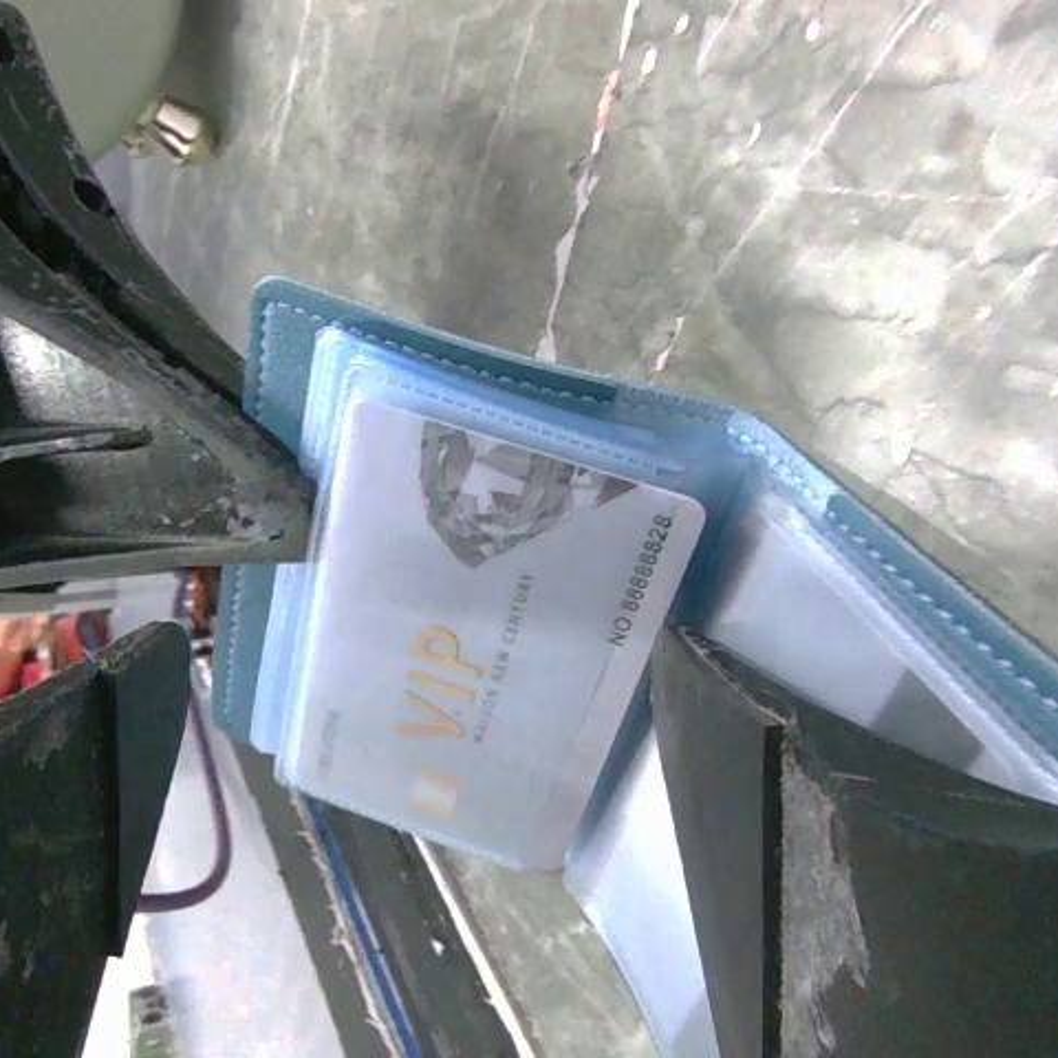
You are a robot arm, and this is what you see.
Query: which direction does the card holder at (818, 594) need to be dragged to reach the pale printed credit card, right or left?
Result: left
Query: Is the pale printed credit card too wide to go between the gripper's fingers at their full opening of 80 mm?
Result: no
